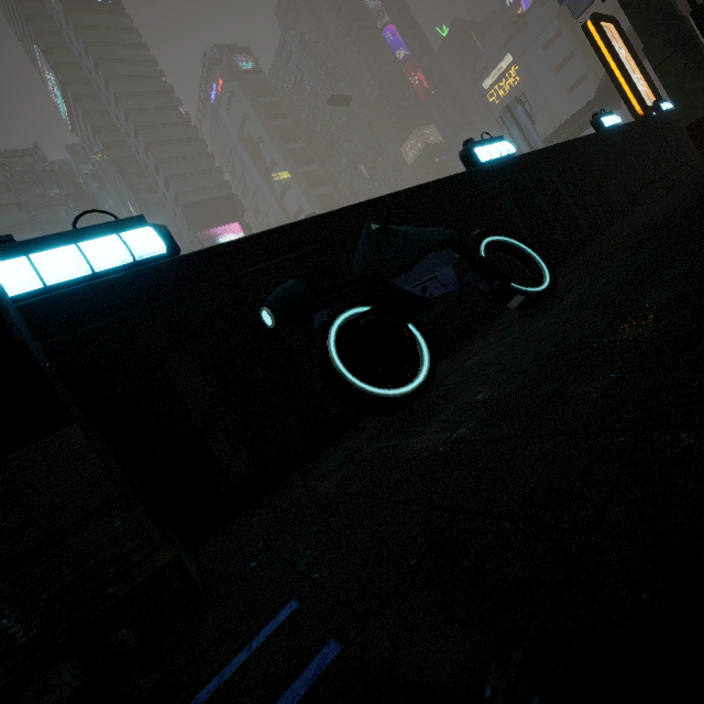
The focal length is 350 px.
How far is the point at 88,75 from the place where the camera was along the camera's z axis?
59062 mm

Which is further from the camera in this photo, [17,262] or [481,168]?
[481,168]

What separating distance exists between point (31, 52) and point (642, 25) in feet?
320

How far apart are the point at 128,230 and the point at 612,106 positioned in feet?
165

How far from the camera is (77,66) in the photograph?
59.3 meters

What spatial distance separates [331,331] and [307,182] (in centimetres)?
8623

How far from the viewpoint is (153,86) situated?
57.8 meters

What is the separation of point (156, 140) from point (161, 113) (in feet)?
18.6

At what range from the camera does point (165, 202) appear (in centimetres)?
5938

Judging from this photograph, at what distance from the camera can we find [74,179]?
55.4m

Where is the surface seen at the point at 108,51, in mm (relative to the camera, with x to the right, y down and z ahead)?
(-38611, -47676, 55781)

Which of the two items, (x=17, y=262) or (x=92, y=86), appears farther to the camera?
(x=92, y=86)

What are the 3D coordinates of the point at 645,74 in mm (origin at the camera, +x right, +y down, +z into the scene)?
(11106, -10523, 13336)

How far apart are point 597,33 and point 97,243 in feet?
56.9

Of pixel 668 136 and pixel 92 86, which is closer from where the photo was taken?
pixel 668 136

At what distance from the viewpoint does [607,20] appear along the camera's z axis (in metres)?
12.9

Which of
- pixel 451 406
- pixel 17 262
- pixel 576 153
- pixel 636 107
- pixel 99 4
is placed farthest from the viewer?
pixel 99 4

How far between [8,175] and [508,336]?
68497mm

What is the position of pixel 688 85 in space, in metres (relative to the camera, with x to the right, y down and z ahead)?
(8.85, -7.03, 9.27)

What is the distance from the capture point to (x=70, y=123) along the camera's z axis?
211 feet

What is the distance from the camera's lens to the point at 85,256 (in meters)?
2.53

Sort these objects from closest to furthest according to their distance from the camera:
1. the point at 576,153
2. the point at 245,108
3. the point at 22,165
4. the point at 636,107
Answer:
the point at 576,153 → the point at 636,107 → the point at 22,165 → the point at 245,108

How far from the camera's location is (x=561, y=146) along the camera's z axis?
23.2 ft
